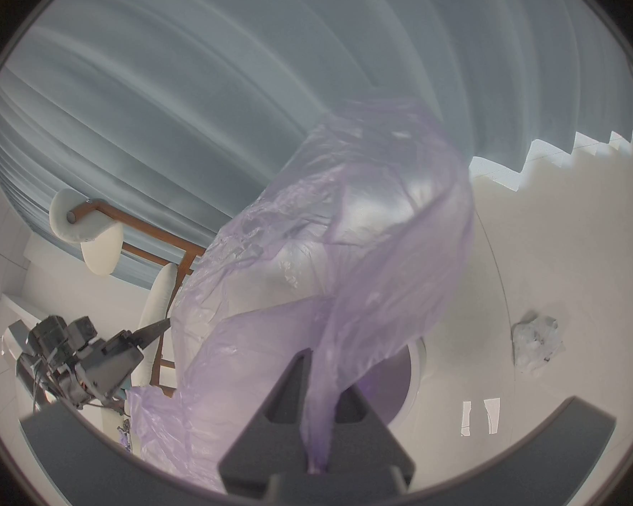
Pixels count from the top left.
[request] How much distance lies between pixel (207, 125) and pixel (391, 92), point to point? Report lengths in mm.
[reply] 374mm.
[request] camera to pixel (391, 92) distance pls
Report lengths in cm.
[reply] 27.4cm.
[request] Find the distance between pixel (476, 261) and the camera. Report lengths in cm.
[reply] 32.9cm.
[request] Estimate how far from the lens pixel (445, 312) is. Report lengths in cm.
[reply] 34.1cm.
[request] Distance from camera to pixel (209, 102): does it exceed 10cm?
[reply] Yep.
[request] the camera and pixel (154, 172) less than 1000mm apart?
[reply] Yep.
